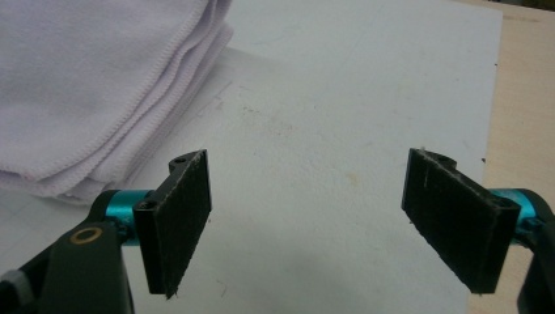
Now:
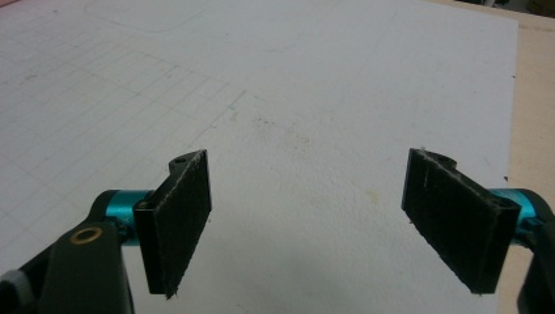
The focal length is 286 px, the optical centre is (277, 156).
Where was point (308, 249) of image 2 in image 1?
[287, 228]
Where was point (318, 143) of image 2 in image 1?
[301, 129]
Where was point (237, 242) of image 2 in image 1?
[219, 223]
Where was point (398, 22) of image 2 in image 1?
[384, 14]
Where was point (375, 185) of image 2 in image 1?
[355, 168]
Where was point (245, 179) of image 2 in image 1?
[229, 164]
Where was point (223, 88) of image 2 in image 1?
[210, 79]
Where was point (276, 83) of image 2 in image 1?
[262, 73]
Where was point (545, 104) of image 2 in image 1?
[526, 91]
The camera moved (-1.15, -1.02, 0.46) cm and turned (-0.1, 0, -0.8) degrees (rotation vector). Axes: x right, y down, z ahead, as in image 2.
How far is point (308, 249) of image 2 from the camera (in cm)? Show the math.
In image 1: (287, 228)
Lens distortion: small
With the camera's turn undone = (287, 228) rotated by (0.1, 0, 0.8) degrees = (286, 228)
Disparity in x = 286 - 308 = -22 px
Pixels from centre = 286 - 277 = 9 px
Depth = (focal length · move right - pixels from centre · move ahead) / disparity = (286 · (-1.15) - 9 · 0.46) / (-22) = (-328.9 - 4.14) / (-22) = -333.04 / (-22) = 15.1 cm
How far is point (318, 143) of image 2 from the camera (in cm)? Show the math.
In image 1: (301, 129)
Lens distortion: small
With the camera's turn undone = (301, 129) rotated by (0.1, 0, 0.8) degrees = (301, 129)
Disparity in x = 301 - 318 = -17 px
Pixels from centre = 301 - 277 = 24 px
Depth = (focal length · move right - pixels from centre · move ahead) / disparity = (286 · (-1.15) - 24 · 0.46) / (-17) = (-328.9 - 11.04) / (-17) = -339.94 / (-17) = 20.0 cm
